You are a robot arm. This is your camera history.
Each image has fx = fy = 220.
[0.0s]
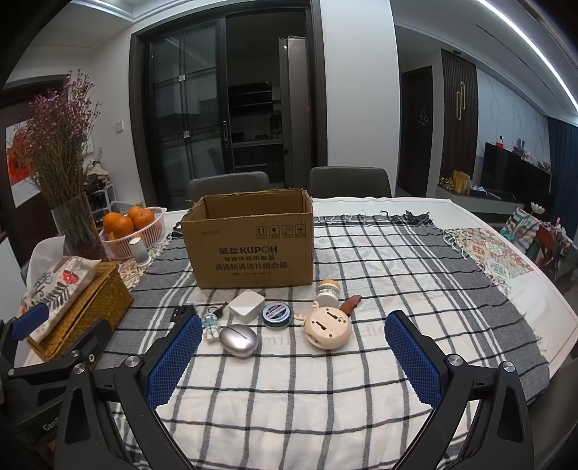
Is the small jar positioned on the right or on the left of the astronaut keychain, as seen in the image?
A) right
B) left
A
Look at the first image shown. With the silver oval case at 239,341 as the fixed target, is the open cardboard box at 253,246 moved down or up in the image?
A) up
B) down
B
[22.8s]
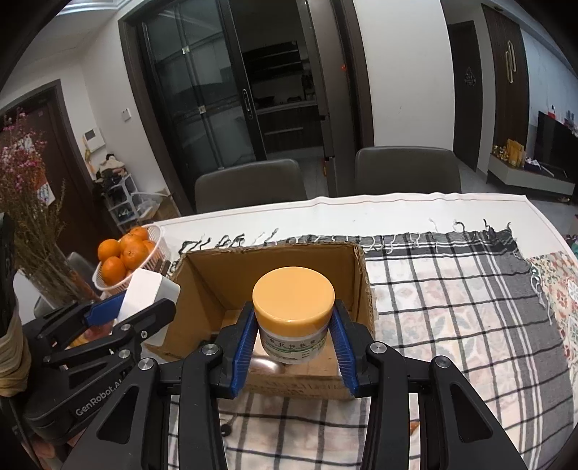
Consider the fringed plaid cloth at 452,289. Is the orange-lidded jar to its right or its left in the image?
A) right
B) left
B
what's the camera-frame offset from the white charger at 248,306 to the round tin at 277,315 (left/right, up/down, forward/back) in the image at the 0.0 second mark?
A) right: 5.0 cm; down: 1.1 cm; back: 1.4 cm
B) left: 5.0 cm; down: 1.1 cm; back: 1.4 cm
A
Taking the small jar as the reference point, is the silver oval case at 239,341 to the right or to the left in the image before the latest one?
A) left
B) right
A
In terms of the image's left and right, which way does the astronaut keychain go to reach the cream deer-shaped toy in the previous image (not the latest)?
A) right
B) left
A
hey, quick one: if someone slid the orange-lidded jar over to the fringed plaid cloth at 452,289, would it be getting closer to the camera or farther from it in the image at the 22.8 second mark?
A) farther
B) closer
A
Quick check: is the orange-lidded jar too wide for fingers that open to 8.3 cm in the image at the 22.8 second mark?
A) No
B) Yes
A
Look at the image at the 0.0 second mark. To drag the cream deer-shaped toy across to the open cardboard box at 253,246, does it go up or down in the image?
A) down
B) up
B
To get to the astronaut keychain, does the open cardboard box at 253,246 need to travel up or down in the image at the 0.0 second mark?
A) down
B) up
A
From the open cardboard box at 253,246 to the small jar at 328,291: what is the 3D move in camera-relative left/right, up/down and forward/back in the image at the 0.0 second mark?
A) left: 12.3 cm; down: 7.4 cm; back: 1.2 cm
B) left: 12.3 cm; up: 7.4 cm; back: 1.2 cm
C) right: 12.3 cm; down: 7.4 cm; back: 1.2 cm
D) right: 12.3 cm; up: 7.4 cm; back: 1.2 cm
C
